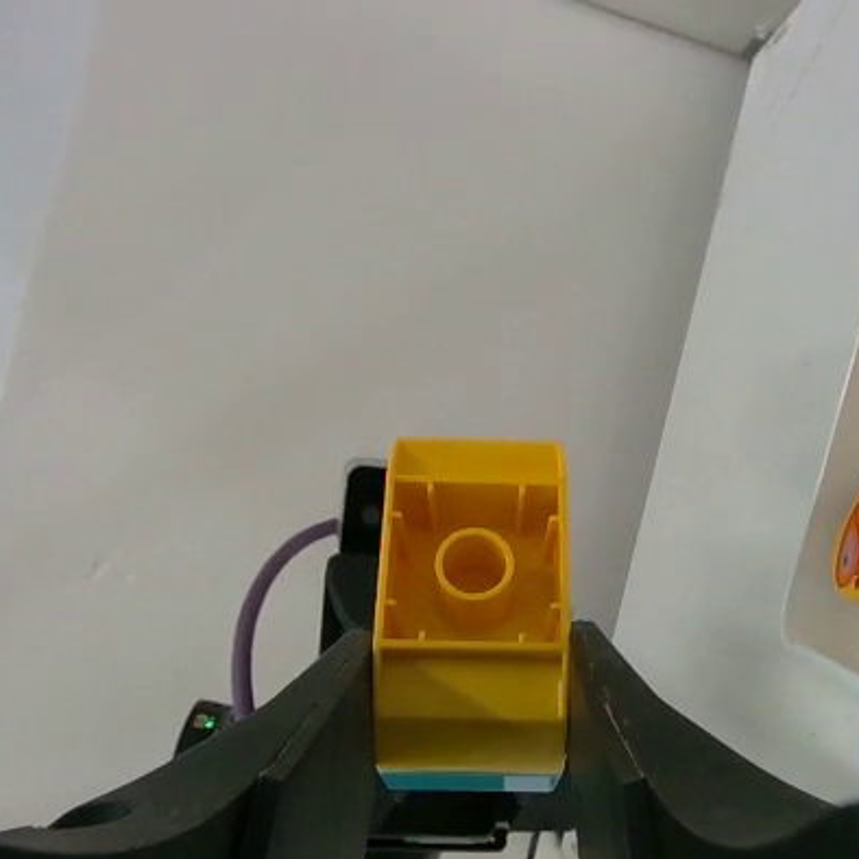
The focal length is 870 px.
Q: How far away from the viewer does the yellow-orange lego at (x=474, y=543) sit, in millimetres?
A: 146mm.
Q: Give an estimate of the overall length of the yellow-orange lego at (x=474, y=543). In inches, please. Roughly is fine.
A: 2in.
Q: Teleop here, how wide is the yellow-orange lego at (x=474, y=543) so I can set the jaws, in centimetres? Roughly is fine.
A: 3cm.
